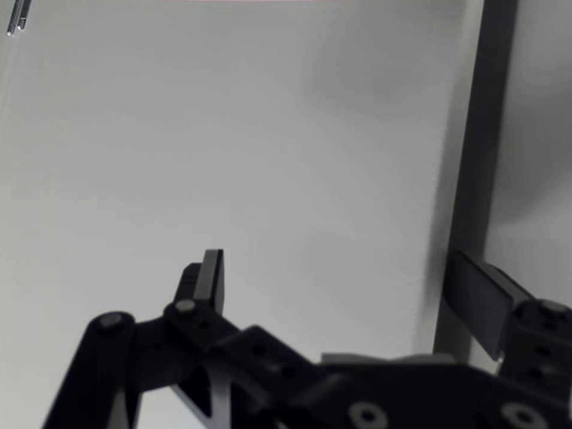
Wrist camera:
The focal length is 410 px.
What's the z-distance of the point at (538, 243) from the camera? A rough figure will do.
It's about 17 centimeters away.
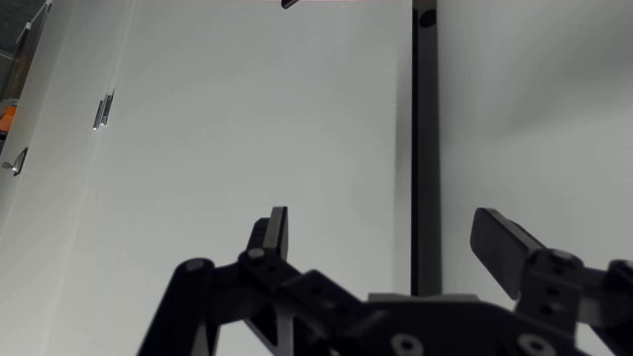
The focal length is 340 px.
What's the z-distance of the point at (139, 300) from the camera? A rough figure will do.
It's about 40 centimeters away.
